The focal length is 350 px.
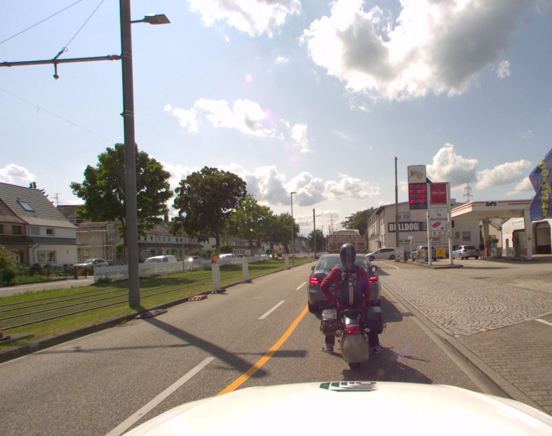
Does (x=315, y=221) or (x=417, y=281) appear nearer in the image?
(x=417, y=281)

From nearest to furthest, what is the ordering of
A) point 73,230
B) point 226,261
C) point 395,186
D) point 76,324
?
1. point 76,324
2. point 395,186
3. point 226,261
4. point 73,230

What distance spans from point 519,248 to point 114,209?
31.1 m

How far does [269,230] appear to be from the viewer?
7328cm

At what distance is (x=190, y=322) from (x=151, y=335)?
3.94 ft

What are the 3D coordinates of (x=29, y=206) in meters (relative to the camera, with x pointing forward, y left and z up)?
(46.13, 27.19, 1.01)

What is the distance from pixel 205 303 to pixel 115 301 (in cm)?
450

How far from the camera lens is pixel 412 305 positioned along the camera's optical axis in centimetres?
853

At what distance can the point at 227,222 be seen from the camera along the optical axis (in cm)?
4875

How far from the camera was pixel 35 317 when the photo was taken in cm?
1124

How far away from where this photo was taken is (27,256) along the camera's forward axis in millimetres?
41941

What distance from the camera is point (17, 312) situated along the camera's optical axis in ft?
41.6

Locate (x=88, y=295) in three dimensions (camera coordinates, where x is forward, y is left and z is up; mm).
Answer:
(17387, 8179, -3515)

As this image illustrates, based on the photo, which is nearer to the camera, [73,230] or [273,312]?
[273,312]

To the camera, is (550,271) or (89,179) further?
(89,179)

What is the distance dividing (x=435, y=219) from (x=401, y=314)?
18585mm

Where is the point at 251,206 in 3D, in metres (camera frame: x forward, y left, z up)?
(61.49, 3.49, 1.84)

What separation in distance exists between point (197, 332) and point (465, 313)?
18.8 ft

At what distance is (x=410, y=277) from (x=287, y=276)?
7653mm

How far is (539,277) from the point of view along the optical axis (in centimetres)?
1270

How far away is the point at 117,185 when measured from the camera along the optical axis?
26.6 metres

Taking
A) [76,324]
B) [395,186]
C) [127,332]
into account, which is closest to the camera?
[127,332]

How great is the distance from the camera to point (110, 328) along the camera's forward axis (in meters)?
8.90
